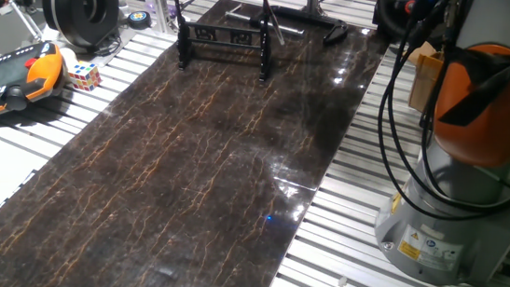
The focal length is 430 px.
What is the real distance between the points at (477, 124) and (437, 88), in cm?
7.1
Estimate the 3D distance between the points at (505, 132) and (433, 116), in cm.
8.6
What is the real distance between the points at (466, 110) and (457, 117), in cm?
1.4
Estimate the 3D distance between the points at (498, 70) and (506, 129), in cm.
6.6
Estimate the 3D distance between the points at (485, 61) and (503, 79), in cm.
2.7
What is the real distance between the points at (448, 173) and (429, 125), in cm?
6.8
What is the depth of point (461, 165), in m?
0.52
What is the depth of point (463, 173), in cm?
53.1
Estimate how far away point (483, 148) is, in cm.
49.4
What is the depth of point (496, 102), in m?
0.47
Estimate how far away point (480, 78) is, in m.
0.47
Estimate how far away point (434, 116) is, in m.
0.54
